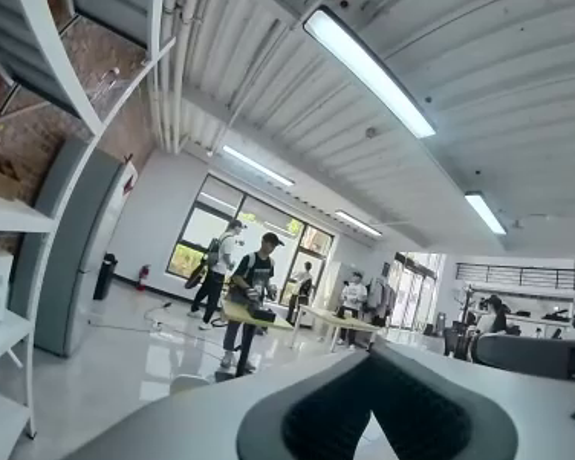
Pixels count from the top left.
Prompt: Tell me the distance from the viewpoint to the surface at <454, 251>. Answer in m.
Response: ~3.62 m

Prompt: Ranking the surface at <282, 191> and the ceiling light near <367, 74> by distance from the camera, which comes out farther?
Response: the surface at <282, 191>

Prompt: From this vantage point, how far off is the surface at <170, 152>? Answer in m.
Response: ~4.24 m

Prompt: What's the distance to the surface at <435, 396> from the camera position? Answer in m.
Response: ~0.05 m

